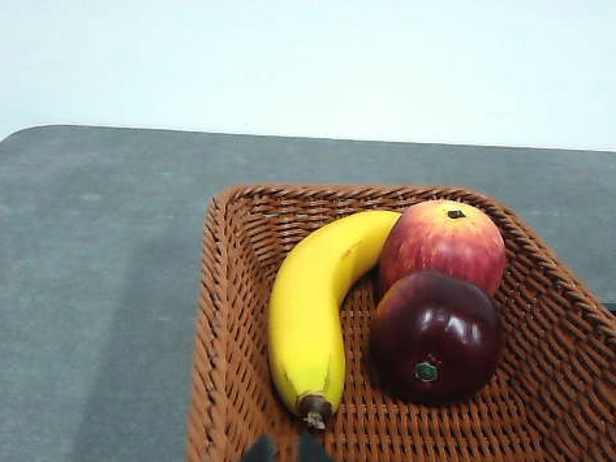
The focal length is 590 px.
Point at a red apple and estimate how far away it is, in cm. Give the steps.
Pixel: (448, 237)
Opposite edges: (383, 247), (504, 247)
Span in pixels = 504 - 383 = 121 px
True span ≈ 6.7 cm
Depth = focal length · true span / span in pixels = 590 · 6.7 / 121 = 32.7 cm
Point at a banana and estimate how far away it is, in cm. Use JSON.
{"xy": [306, 354], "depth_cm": 26.7}
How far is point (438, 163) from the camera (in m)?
0.659
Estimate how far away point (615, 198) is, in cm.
59.1
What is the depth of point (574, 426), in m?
0.267
